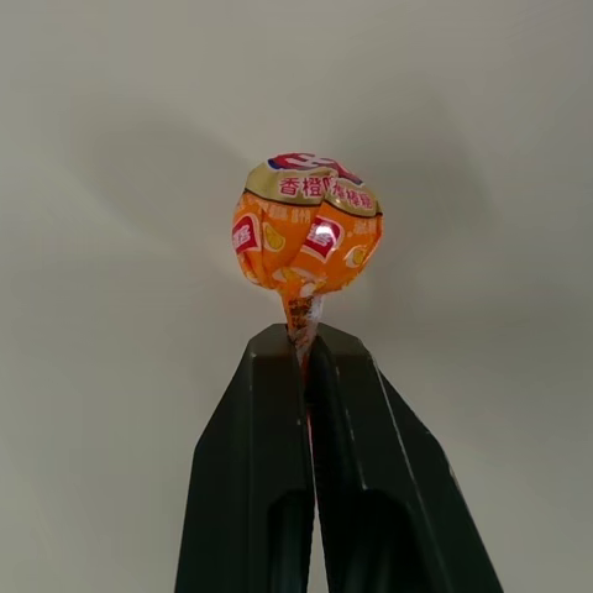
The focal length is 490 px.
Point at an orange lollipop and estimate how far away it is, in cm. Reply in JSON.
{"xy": [305, 240], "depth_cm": 8.3}
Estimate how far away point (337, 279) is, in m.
0.086
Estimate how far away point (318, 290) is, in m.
0.087
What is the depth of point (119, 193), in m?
0.117
